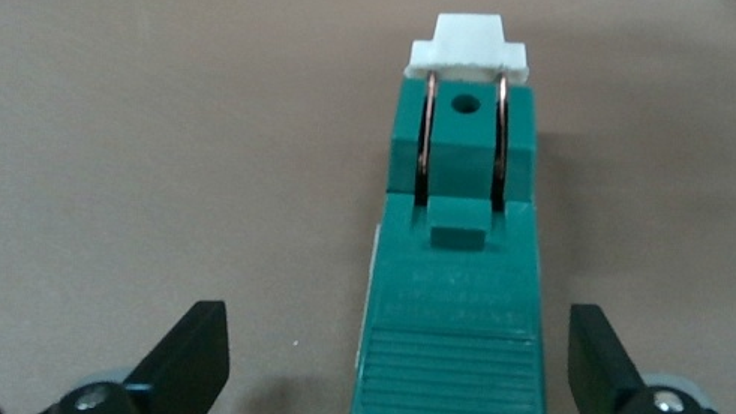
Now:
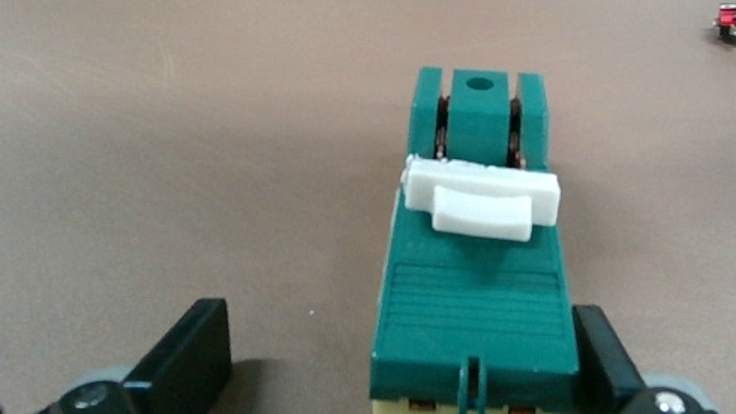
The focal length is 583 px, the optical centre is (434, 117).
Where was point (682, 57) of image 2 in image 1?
[691, 9]
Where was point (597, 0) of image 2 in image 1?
out of view
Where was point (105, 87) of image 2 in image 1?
[78, 56]
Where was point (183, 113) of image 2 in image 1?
[161, 90]
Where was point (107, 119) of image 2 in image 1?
[82, 99]
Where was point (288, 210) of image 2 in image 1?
[271, 216]
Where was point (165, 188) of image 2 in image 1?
[146, 188]
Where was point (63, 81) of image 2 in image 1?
[34, 48]
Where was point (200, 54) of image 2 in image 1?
[176, 9]
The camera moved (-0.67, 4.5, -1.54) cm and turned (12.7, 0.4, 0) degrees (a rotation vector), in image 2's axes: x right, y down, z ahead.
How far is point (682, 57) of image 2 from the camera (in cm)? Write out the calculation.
Match in image 1: (691, 9)
Lens distortion: small
Without the rotation = (691, 9) rotated by (-12.7, -0.4, 0) degrees = (682, 140)
Shift in y = 140 - 57 = 83 px
Pixels from centre = 140 - 117 = 23 px
Depth = (focal length × move down - pixels from centre × move ahead) / shift = (583 × 4.5 - 23 × (-1.54)) / 83 = (2623.5 - (-35.42)) / 83 = 2658.92 / 83 = 32.0 cm
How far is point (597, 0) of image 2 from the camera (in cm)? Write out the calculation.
Match in image 1: out of view, so can't triangulate
Estimated depth ≈ 40.4 cm
